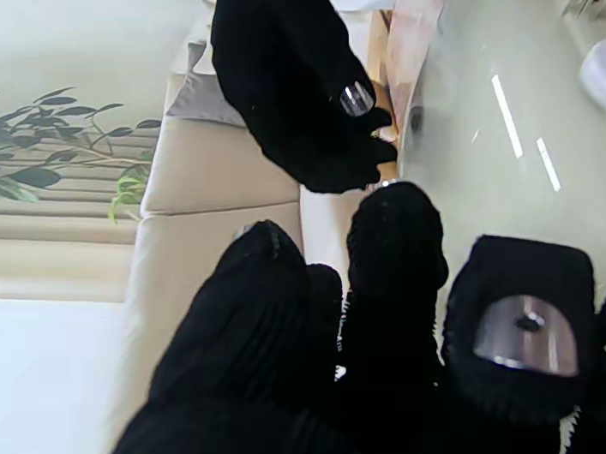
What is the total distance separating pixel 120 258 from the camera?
2.424 ft

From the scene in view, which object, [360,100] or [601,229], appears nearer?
[601,229]

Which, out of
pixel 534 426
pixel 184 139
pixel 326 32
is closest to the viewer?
pixel 534 426

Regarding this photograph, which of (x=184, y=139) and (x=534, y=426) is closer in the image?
(x=534, y=426)

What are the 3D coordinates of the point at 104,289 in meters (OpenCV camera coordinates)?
(-0.285, 0.090, 0.704)

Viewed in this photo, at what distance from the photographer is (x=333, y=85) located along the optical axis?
0.21 m

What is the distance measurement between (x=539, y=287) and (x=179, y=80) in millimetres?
964

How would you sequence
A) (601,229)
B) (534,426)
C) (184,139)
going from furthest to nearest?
(184,139) → (601,229) → (534,426)

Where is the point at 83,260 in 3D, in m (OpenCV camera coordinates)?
(-0.324, 0.051, 0.730)

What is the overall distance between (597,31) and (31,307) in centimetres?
71.6

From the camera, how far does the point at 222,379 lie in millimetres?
64

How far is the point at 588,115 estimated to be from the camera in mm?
173

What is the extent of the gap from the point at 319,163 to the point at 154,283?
0.46 meters

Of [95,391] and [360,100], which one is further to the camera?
[95,391]

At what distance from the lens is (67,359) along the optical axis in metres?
0.63

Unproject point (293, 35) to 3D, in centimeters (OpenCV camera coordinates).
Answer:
(-0.4, -8.7, 21.4)

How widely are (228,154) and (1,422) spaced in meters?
0.48

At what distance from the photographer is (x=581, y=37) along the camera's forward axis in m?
0.18

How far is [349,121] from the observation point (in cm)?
22.7

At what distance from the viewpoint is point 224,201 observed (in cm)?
74.6

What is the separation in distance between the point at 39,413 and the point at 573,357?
2.173 ft

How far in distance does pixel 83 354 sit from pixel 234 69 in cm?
53.6

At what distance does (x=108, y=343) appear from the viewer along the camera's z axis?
650mm
